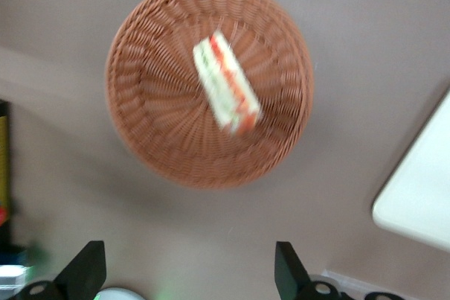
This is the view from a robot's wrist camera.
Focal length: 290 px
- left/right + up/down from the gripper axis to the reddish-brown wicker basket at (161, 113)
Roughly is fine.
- The alignment correction needed for the reddish-brown wicker basket at (161, 113) in the gripper's own frame is 7 cm to the left and 6 cm up.
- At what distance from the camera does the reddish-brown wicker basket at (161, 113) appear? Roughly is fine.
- Maybe 47 cm.
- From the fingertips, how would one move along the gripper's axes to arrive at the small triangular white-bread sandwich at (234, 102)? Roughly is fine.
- 4 cm to the right, 8 cm up and 19 cm forward, relative to the hand.
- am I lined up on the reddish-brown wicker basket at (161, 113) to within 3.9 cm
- no
